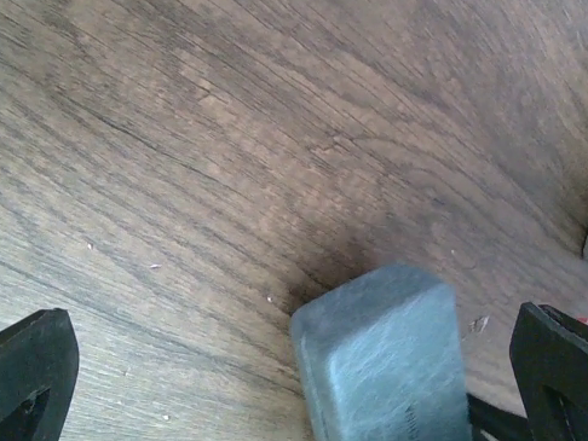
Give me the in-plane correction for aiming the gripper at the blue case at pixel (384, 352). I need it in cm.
right 3.6 centimetres / down 7.5 centimetres
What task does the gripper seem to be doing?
Reaching to pick up a small rounded object
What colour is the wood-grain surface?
Greyish brown
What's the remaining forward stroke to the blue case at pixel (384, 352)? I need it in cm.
~6.6 centimetres
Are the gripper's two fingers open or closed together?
The gripper's two fingers are open, with a wide gap between them.
